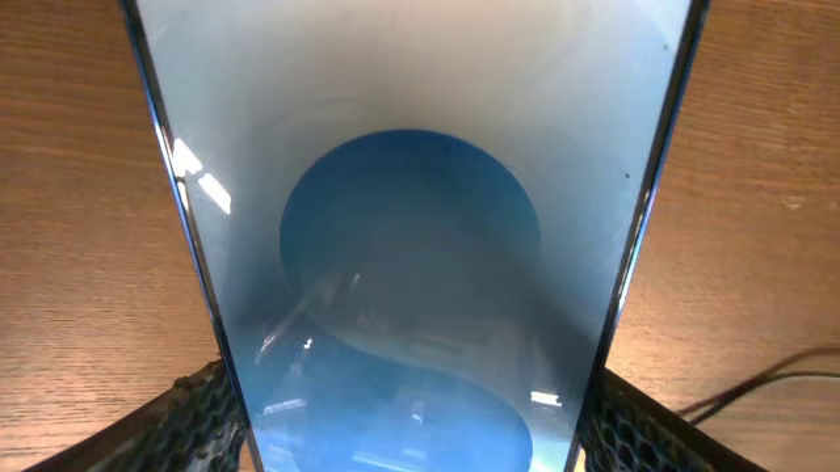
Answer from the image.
fingers-to-phone at (415, 142) vertical offset, gripper frame: 6 centimetres up
